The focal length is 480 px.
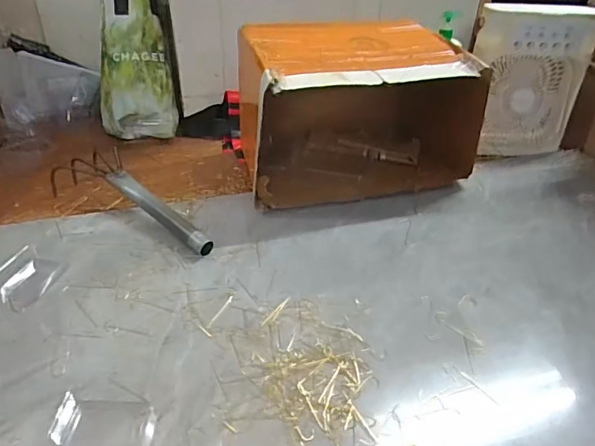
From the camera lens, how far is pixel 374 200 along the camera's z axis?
764mm

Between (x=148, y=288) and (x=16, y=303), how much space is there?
148 millimetres

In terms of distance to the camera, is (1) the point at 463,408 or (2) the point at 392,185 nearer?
(1) the point at 463,408

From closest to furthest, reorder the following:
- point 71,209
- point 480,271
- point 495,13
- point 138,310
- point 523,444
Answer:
point 523,444
point 138,310
point 480,271
point 71,209
point 495,13

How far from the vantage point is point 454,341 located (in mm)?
530

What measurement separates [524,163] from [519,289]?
0.396m

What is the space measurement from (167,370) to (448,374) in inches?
11.29

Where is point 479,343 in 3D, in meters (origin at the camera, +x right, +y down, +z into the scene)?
(0.200, 0.133, 0.528)

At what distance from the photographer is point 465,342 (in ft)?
1.736

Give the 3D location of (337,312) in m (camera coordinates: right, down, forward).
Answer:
(0.046, 0.104, 0.555)

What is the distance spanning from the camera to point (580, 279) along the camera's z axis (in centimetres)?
63.4

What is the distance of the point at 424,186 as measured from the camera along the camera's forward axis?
77.2 centimetres

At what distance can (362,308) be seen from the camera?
562 mm

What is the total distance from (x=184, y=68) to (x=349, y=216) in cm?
46.6

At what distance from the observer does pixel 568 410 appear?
1.489 ft

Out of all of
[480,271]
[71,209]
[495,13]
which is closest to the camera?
[480,271]

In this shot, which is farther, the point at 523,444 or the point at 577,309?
the point at 577,309

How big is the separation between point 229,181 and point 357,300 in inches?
13.62

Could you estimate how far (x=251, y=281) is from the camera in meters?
0.594

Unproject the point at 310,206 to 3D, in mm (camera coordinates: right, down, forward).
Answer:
(19, -25, 736)

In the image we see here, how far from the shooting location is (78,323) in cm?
53.3

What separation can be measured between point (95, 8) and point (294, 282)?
716 millimetres

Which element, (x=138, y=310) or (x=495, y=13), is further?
(x=495, y=13)
